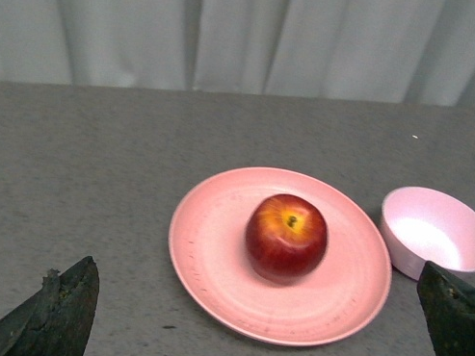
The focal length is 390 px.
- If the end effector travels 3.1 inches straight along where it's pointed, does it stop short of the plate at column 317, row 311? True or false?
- True
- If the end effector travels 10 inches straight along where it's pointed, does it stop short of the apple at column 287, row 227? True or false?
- False
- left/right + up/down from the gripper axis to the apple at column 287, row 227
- Right 2 inches and down 5 inches
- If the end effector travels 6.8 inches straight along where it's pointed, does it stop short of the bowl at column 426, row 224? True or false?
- True
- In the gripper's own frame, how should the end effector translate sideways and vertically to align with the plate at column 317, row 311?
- Right 3 inches and down 8 inches
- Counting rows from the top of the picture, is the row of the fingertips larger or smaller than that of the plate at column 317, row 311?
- Smaller
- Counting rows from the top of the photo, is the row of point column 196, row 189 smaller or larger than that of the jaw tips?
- Smaller
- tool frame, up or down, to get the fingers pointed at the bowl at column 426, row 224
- Down
